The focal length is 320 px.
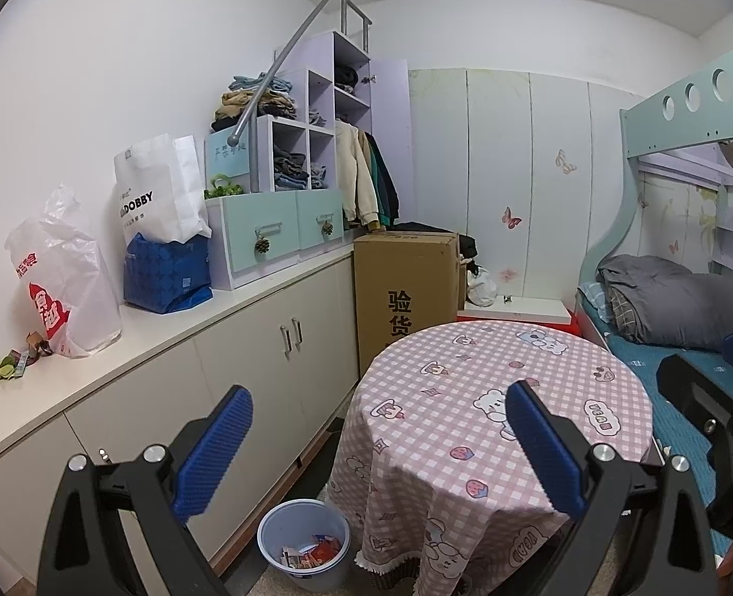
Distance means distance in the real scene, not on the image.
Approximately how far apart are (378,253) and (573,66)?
1764 mm

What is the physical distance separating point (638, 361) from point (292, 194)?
155.4 centimetres

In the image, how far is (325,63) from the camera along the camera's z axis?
126.8 cm

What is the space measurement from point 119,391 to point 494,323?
0.90 meters

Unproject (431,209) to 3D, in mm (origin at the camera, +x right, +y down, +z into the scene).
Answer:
(410, -562, 1905)

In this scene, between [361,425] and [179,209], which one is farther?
[179,209]

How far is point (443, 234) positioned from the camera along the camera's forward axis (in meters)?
1.45

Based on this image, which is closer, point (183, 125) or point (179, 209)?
point (179, 209)

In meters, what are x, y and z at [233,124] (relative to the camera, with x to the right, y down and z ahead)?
(-0.534, -0.686, 1.035)

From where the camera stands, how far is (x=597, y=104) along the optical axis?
4.144 ft

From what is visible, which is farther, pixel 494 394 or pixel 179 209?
pixel 179 209

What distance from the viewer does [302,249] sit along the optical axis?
1249 millimetres

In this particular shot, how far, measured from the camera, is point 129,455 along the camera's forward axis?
0.48m

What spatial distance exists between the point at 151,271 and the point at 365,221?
3.438 feet

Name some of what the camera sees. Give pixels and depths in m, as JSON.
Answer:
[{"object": "round table", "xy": [493, 406], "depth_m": 0.466}, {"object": "white bag", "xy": [157, 191], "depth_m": 0.696}, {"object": "trash bin", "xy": [304, 542], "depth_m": 0.769}]

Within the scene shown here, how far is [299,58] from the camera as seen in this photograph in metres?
1.29

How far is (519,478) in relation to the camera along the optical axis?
1.038ft

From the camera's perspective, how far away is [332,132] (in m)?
1.38
